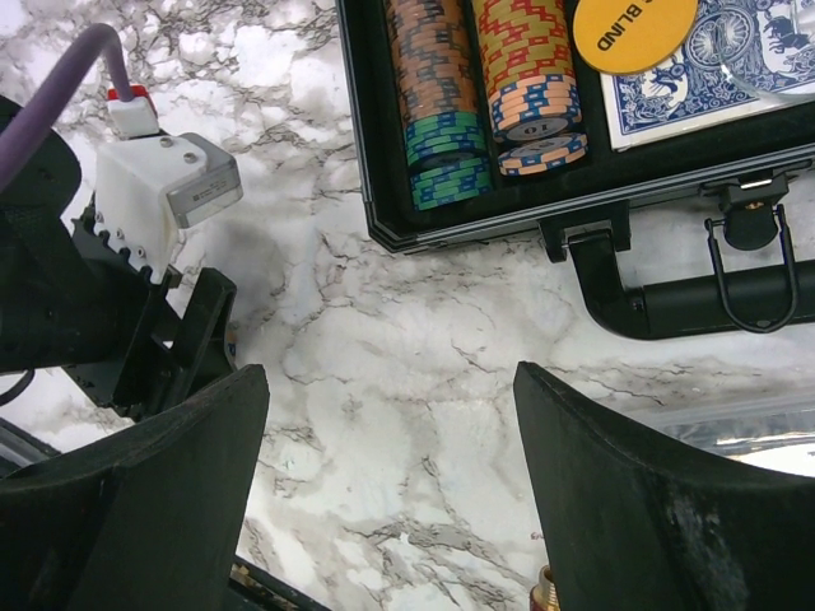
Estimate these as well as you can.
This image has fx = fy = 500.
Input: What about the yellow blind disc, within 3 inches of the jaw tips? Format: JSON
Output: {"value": false}
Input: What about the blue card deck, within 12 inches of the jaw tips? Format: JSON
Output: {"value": true}
